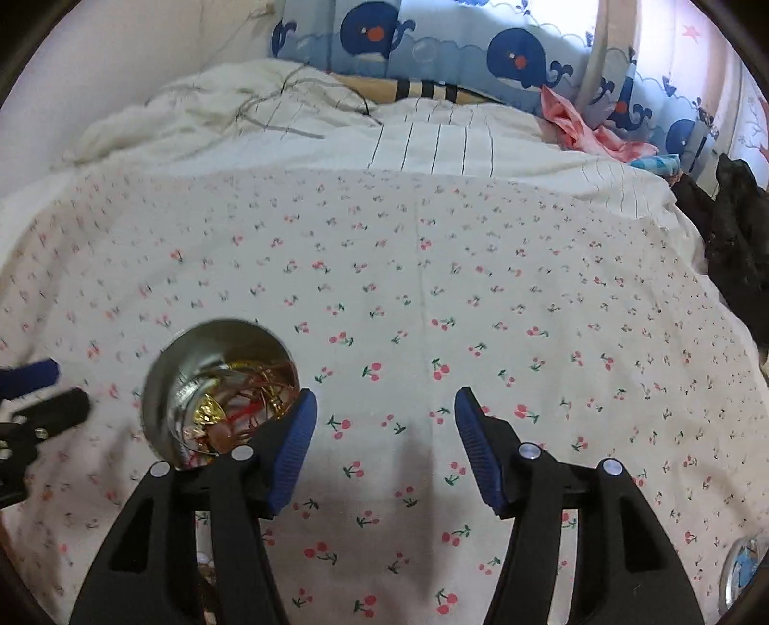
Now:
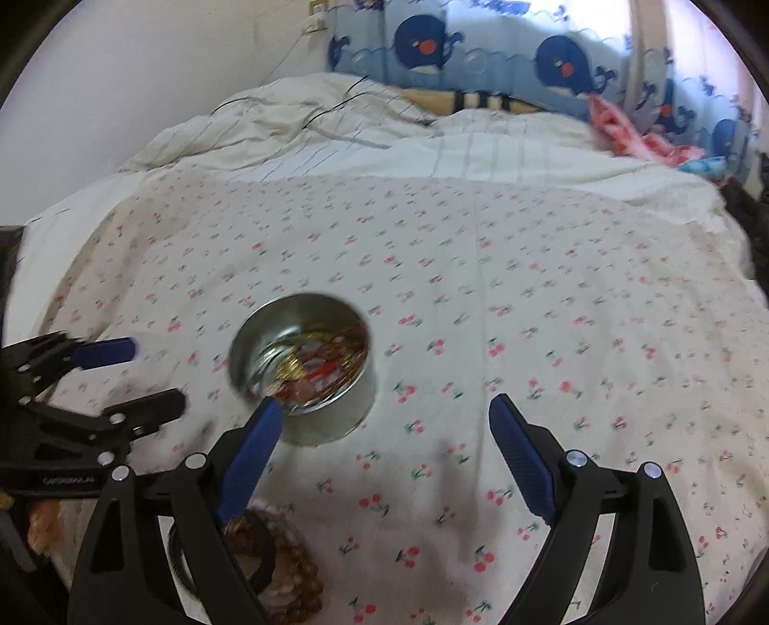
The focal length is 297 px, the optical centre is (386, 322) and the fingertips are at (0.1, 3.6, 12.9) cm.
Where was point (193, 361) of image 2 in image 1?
[113, 394]
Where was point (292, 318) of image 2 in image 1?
[214, 346]
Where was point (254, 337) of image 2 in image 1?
[174, 368]
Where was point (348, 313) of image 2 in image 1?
[272, 341]
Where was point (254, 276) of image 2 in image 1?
[174, 289]
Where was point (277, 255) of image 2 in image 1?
[198, 263]
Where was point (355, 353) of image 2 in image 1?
[284, 388]
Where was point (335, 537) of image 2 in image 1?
[286, 590]
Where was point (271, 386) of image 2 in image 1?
[190, 428]
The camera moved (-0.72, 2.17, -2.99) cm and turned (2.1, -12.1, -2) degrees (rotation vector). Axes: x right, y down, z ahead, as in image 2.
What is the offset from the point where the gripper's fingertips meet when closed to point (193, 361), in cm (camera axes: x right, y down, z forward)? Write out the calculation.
Match in image 1: (113, 394)
Lens distortion: too large to triangulate
Depth by eye ≈ 22.7 cm
Right of the camera ≈ -17.6 cm
Down from the camera ≈ 3.6 cm
Offset = (right, down, depth) − fingertips = (-17.6, 3.6, 22.7) − (0.1, 3.6, 12.9) = (-17.7, 0.0, 9.8) cm
Between the fingers? no
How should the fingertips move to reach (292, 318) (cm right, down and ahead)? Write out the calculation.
Match in image 1: (214, 346)
Lens distortion: noticeable, but triangulation still works here
With the camera's turn undone = (214, 346) rotated by (-2.1, 12.1, 2) degrees = (288, 350)
Disparity in y = 350 − 318 = 32 px
Pixels from centre = 350 − 322 = 28 px
Depth = (focal length × move down − pixels from centre × move ahead) ÷ disparity = (297 × 2.17 − 28 × (-2.99)) ÷ 32 = (644.49 − (-83.72)) ÷ 32 = 728.21 ÷ 32 = 22.8 cm
Right of the camera ≈ -7.4 cm
Down from the camera ≈ -0.3 cm
Offset = (right, down, depth) − fingertips = (-7.4, -0.3, 22.8) − (0.1, 3.6, 12.9) = (-7.5, -3.9, 9.9) cm
Between the fingers? no
